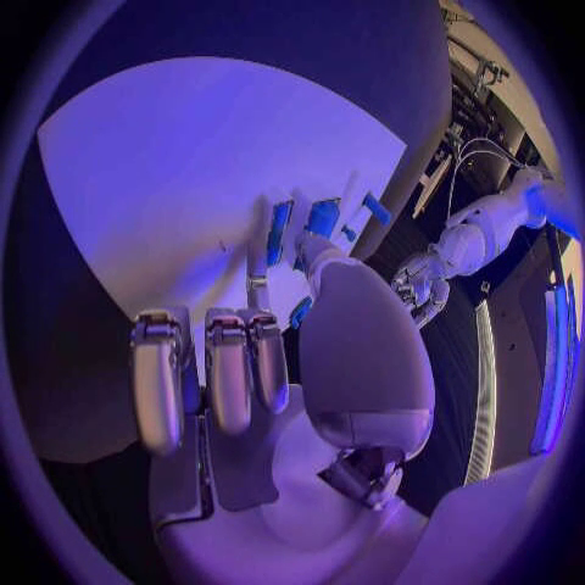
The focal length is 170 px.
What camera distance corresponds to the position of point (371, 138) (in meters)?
0.133

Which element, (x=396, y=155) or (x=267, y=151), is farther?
(x=396, y=155)

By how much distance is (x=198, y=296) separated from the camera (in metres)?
0.125

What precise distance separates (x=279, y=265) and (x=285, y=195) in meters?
0.072

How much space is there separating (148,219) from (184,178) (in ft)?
0.086

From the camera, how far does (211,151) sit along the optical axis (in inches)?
2.64

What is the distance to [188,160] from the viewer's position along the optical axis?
6.2cm

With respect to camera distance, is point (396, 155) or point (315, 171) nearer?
point (315, 171)

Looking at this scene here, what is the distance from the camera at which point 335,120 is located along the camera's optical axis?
96 millimetres

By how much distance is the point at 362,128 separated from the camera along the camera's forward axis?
0.383ft

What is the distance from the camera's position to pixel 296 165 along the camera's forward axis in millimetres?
107

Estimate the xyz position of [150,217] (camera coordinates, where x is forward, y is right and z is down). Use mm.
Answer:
(64, -72, -31)

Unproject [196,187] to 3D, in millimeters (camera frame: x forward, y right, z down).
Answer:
(74, -49, -45)

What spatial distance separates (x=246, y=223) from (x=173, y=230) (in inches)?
2.05

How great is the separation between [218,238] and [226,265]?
24mm

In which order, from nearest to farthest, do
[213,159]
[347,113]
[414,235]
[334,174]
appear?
[213,159], [347,113], [334,174], [414,235]

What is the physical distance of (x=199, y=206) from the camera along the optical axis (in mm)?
82

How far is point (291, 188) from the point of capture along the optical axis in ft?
0.392

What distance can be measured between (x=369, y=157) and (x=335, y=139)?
0.076m

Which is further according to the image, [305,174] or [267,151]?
[305,174]

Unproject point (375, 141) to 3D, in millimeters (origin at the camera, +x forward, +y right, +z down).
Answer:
(142, 99, -135)

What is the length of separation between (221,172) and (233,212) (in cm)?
2.6

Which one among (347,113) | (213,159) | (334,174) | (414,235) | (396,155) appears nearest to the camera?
(213,159)
